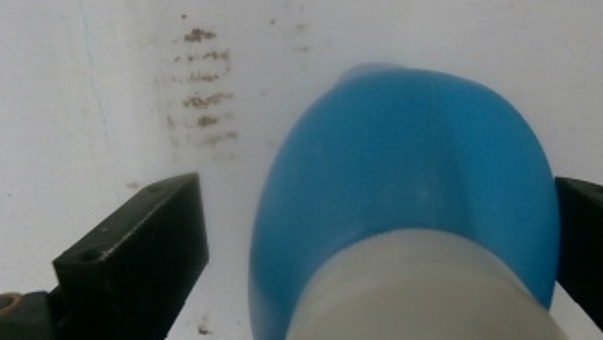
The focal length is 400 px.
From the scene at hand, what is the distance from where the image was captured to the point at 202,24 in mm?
216

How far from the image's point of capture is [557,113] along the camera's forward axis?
20.2 centimetres

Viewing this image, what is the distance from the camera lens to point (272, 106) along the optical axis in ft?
0.725

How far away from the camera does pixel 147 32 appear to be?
0.221 m

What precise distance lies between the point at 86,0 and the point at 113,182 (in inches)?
3.88

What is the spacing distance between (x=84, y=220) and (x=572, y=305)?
0.300 m

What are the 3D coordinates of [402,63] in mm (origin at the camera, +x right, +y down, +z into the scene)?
(53, -55, 207)

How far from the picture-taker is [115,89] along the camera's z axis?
0.231 meters

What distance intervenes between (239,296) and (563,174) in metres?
0.202

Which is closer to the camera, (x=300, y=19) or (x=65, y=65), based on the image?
(x=300, y=19)

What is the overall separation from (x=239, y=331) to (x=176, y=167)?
4.41 inches

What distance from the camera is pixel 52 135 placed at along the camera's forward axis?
242 millimetres

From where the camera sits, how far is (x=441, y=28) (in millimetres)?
200

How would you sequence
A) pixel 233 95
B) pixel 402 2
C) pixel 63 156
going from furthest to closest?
pixel 63 156 > pixel 233 95 > pixel 402 2

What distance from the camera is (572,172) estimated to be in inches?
8.17

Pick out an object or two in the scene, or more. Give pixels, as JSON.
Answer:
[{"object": "bottle", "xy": [402, 237]}]

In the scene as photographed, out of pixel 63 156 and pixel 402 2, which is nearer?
pixel 402 2

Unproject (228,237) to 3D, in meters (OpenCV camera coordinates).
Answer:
(-0.043, 0.040, 0.243)
